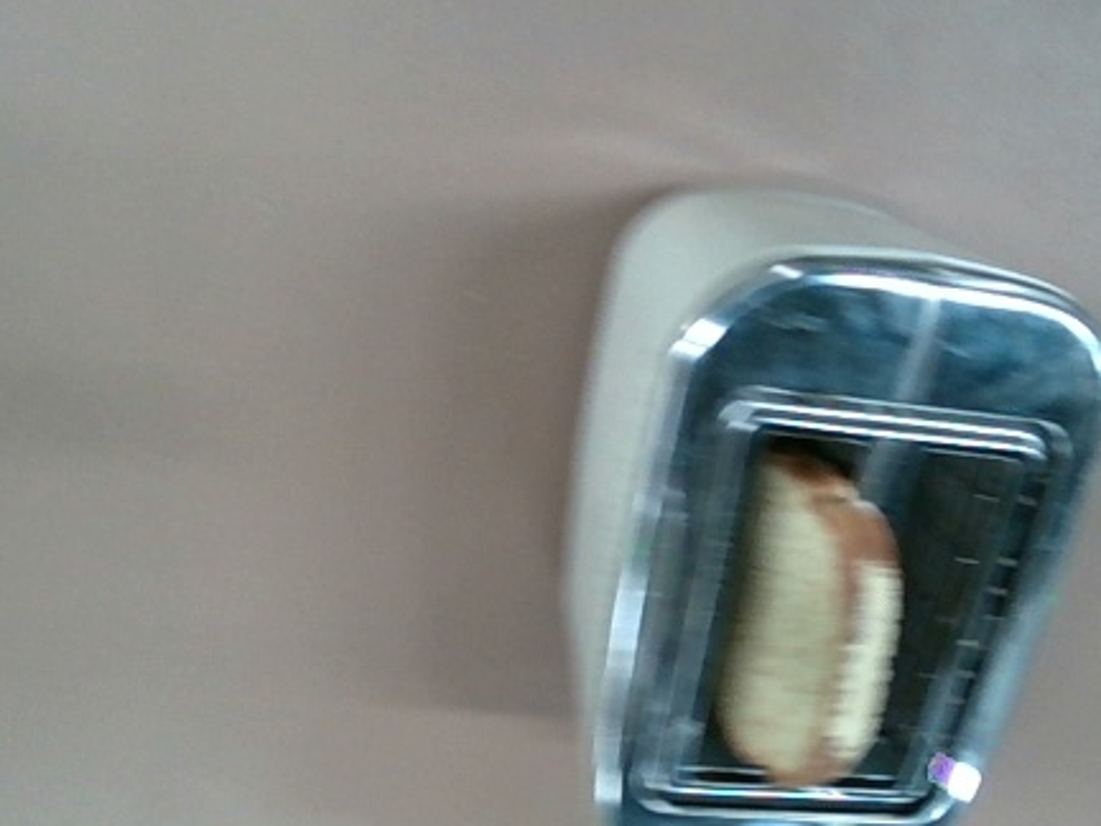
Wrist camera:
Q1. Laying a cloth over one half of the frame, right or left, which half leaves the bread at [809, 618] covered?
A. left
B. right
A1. B.

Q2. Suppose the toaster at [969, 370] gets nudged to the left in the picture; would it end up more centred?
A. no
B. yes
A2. B.

